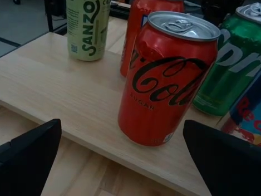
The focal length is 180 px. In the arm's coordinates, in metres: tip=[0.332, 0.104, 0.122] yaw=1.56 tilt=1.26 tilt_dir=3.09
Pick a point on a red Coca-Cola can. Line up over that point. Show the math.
Red Coca-Cola can: at (162, 79)
Where the gripper would land: (109, 191)
Error right in the picture ≈ 0.030 m
Error up in the picture ≈ 0.039 m
Picture right, in the arm's axes = (cos(yaw), sin(yaw)) = (cos(1.56), sin(1.56)) = (0.011, 1.000)
Picture up, in the arm's axes = (-sin(yaw), cos(yaw)) = (-1.000, 0.011)
Move = error right × picture right + error up × picture up = 0.030 × (0.011, 1.000) + 0.039 × (-1.000, 0.011) = (-0.039, 0.030) m
New position = tip + move = (0.332, 0.104) + (-0.039, 0.030) = (0.293, 0.134) m
Distance to move = √((-0.039)² + 0.030²) = 0.049 m
Lined up to begin with (within 0.02 m)? 0.049 ≥ 0.02, so no
